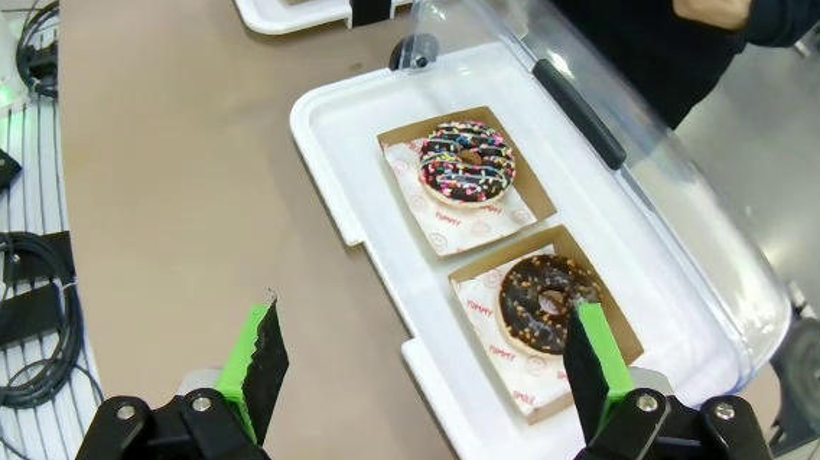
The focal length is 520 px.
Input: How far away from the viewer does the dark donut at (x=533, y=326) sit in inches?
Output: 16.5 inches from the camera.
Input: Tell me how wide the sprinkled chocolate donut at (x=465, y=159) is. (Unit: inches)
Output: I'd say 3.6 inches.
